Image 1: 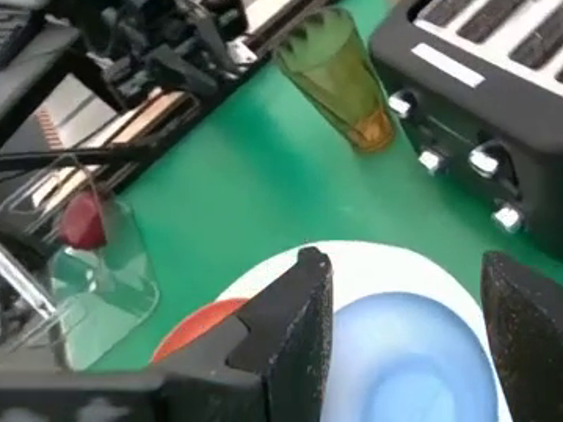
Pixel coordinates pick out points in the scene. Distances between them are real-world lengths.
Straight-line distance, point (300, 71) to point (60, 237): 0.490 m.
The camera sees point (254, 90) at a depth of 0.822 m.
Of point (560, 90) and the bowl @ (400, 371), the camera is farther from the bowl @ (400, 371).
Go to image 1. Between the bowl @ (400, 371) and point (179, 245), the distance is 0.381 m.
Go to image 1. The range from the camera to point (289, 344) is 0.074 m.
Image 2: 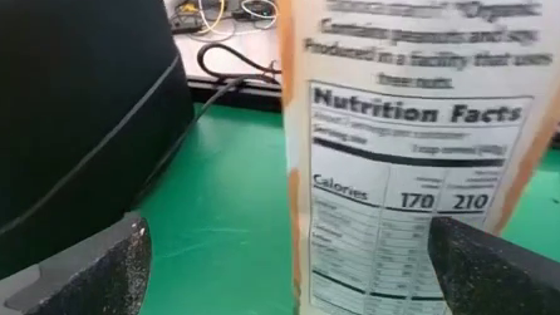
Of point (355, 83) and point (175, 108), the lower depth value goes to point (355, 83).
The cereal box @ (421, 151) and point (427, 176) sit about 0.008 m from each other.
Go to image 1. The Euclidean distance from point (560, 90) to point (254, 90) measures 0.561 m.
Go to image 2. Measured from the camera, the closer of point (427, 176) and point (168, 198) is point (427, 176).
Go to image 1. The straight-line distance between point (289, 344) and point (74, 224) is 0.730 m.
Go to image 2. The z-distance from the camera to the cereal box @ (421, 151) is 0.098 m.
